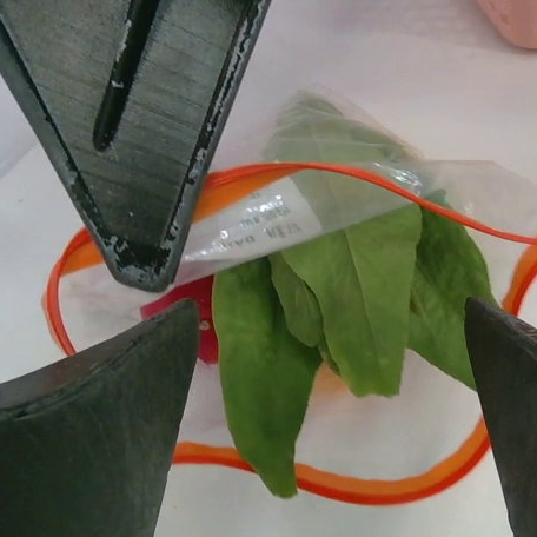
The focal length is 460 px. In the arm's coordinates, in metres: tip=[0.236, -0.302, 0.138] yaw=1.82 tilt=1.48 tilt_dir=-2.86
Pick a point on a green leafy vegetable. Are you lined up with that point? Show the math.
Green leafy vegetable: pixel (267, 369)
Spot straight below the gripper: (331, 312)
Offset right in the image ~ -0.036 m
Offset up in the image ~ -0.004 m
Image right, in the arm's axes = (cos(yaw), sin(yaw)) = (cos(1.82), sin(1.82)) = (-0.247, 0.969)
Image up, in the arm's axes = (-sin(yaw), cos(yaw)) = (-0.969, -0.247)
Move = offset right * image right + offset up * image up = -0.036 * (-0.247, 0.969) + (-0.004) * (-0.969, -0.247) = (0.013, -0.034) m
Target = tip + move = (0.236, -0.302) + (0.013, -0.034) = (0.249, -0.336) m
Length of the move = sqrt(0.013**2 + (-0.034)**2) = 0.036 m
Lined up (within 0.02 m)? 0.036 >= 0.02, so no
